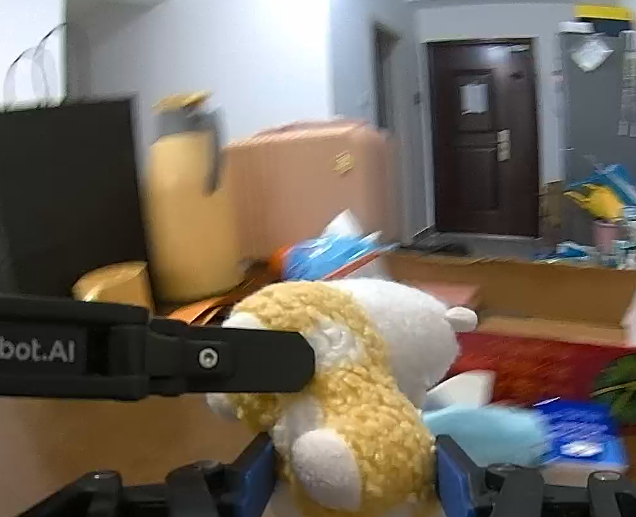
Input: Please report the distance between the lens and the spot at column 171, row 55.
Output: 11.3 ft
Input: Out of the spot at column 383, row 113 and the spot at column 56, row 512, which is closer in?
Output: The spot at column 56, row 512
Input: Camera-to-spot at column 289, row 379 range?
Output: 0.4 ft
